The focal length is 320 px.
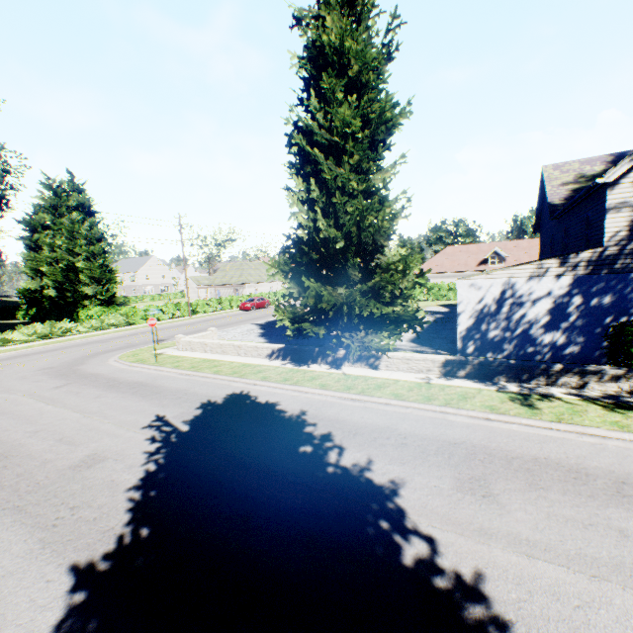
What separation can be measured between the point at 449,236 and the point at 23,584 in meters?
68.8

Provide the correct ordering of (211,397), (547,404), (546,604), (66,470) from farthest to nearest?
(211,397), (547,404), (66,470), (546,604)

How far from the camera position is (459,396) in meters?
9.85

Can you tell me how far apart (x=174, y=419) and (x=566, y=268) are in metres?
15.2

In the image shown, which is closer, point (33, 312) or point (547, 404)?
point (547, 404)

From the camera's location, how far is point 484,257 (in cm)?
4909

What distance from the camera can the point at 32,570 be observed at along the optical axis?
15.4ft

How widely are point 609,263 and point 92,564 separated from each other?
1686 cm

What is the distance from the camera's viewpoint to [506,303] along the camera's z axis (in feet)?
44.4

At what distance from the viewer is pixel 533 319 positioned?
13.1 metres

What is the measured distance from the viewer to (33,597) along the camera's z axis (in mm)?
4266

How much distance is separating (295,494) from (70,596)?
134 inches

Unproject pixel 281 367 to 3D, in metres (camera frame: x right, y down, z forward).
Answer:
(-1.57, 2.28, 14.15)

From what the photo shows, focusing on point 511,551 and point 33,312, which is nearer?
point 511,551

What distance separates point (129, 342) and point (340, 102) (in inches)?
828

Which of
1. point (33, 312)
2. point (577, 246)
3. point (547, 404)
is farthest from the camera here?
point (33, 312)

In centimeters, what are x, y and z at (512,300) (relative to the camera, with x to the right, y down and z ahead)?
(832, -69, 1341)

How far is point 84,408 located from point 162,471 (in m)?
6.01

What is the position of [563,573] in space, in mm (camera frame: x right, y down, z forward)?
(3250, 3380, 4168)

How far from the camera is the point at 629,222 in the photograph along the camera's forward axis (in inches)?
447

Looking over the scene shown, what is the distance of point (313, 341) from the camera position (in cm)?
1980

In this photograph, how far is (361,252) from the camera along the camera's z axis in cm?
1396

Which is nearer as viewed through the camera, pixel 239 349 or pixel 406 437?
pixel 406 437
